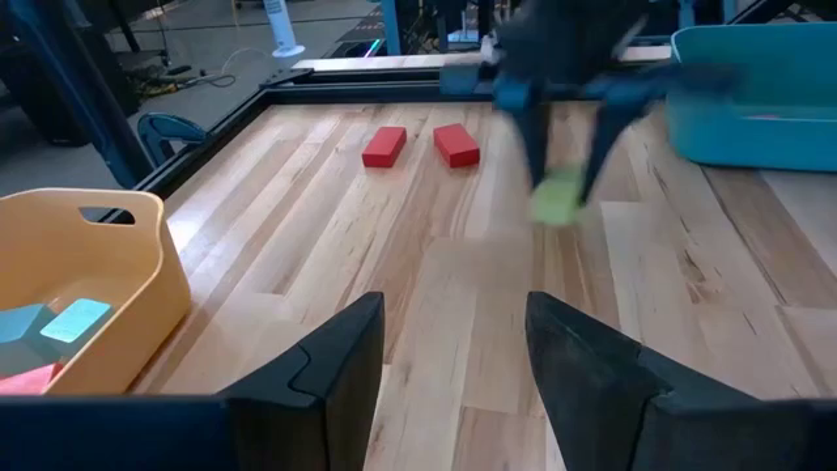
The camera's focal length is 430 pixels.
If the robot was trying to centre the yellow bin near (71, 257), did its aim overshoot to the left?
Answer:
no
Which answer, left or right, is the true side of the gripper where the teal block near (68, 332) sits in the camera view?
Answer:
left
